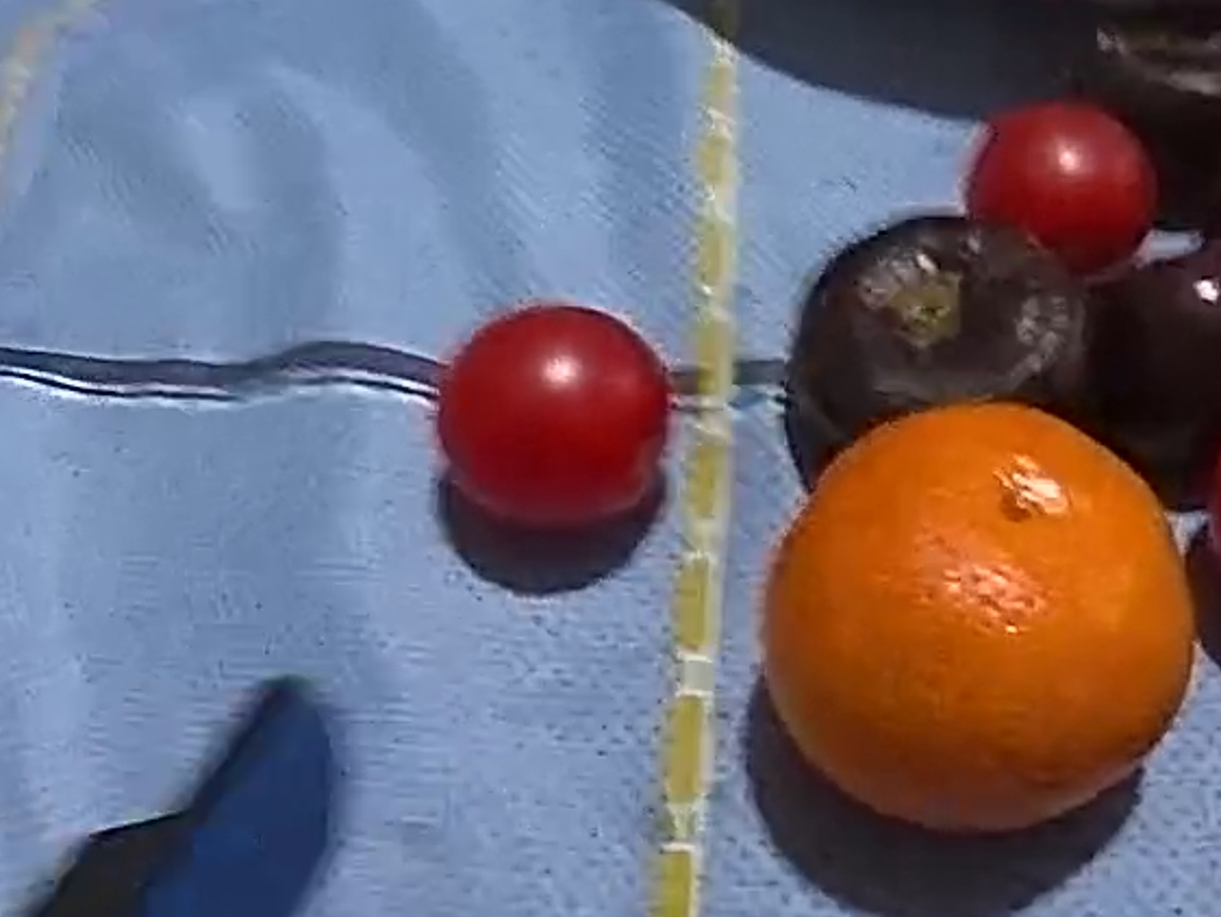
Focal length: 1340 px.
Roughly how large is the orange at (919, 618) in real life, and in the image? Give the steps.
Actual span ≈ 4.5 cm
Edge pixels: (763, 618), (1196, 618)
Apparent span = 1196 − 763 = 433 px
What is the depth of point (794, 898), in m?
0.144
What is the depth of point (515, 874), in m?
0.147
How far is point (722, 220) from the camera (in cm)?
21.6
